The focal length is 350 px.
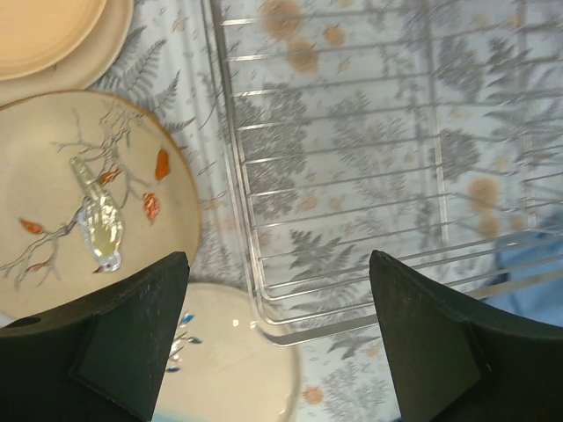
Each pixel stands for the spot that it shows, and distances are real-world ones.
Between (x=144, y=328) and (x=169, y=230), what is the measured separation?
0.731 ft

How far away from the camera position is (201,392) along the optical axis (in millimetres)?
344

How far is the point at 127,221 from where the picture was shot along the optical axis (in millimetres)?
310

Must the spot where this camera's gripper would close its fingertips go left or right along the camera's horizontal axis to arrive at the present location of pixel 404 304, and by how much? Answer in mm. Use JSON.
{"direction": "right", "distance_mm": 40}

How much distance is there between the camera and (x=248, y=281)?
0.347m

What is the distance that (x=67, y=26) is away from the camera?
272mm

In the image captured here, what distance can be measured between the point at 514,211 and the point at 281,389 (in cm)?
33.0

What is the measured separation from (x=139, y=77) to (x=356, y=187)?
0.759ft

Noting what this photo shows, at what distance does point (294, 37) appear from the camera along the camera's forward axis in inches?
12.97

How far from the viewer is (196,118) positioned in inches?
12.62

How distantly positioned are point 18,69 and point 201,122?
14.5 centimetres

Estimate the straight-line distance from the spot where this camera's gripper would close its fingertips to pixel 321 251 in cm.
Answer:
21.4

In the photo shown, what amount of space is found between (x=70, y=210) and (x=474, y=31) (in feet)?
1.443

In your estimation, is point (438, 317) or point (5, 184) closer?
point (438, 317)

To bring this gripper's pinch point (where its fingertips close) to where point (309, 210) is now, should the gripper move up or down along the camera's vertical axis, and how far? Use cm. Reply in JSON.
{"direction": "up", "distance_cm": 2.3}

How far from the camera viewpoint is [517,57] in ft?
1.238

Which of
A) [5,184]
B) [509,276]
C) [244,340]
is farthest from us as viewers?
[509,276]

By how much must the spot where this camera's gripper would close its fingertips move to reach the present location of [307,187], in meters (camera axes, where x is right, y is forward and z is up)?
(0.027, 0.199, 0.046)

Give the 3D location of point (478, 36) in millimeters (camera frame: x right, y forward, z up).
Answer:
(210, 366, 191)

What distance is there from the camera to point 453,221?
0.384m

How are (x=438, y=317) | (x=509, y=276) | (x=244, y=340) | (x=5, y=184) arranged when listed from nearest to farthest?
(x=438, y=317) → (x=5, y=184) → (x=244, y=340) → (x=509, y=276)

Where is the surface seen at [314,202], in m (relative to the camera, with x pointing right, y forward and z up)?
(0.033, 0.351, 0.012)

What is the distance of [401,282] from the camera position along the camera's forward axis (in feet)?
0.361

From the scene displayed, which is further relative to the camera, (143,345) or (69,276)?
(69,276)

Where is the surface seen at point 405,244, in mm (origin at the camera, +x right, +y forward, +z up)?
(134, 376, -33)

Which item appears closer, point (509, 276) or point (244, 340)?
point (244, 340)

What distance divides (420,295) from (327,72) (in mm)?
294
